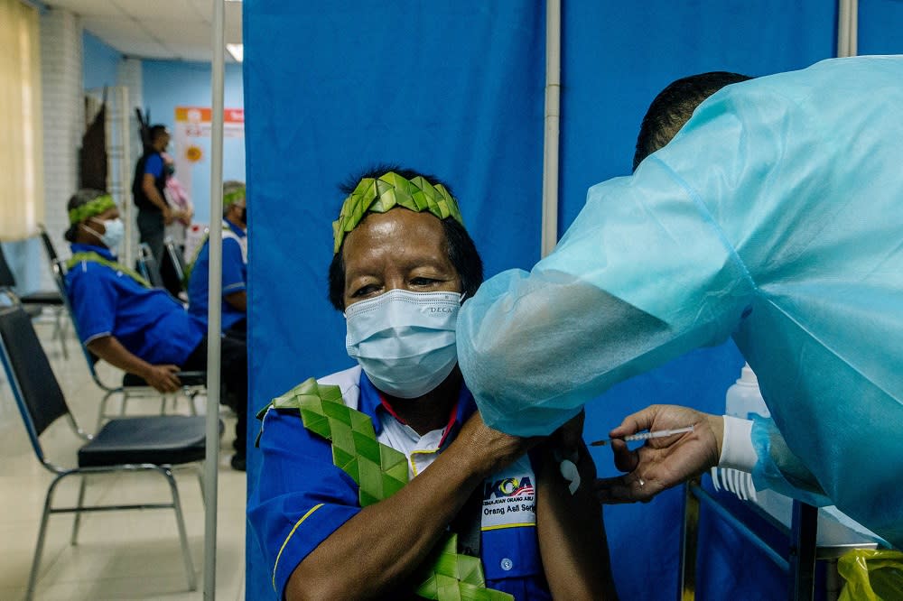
Input: Find the real distance, not the image one, between pixel (x=694, y=59) and pixel (x=530, y=143). Measure in m. No need to be exact. Answer in JSON.
Output: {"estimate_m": 0.3}
Input: Find the real distance, not the image one, between the syringe at pixel (x=644, y=436) and pixel (x=258, y=136). Measure in m. No need to be exact. Answer in JSON.
Output: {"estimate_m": 0.7}
Input: Find the real distance, not the image one, between the woven palm leaf headband at pixel (x=393, y=198) and the blue surgical face mask at pixel (x=404, y=339). Measure in m. No need to be exact. Answer in JSON.
Output: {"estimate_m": 0.2}
